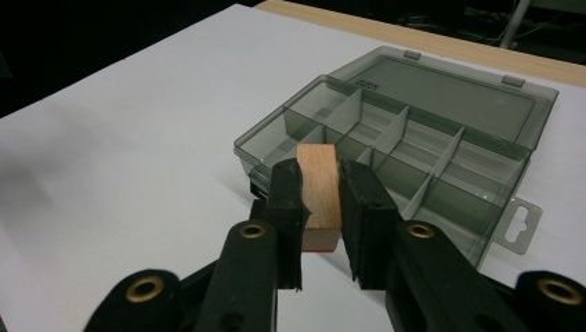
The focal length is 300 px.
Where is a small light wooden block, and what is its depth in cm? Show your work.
Pixel: (315, 155)
Endpoints: (316, 144), (323, 251)
Span in pixels = √((323 - 316)² + (251 - 144)²) = 107 px
Actual span ≈ 3.5 cm
Distance = focal length × actual span / span in pixels = 300 × 3.5 / 107 = 9.8 cm
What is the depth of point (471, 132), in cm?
24.1
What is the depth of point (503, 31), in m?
1.540
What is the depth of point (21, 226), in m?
0.272
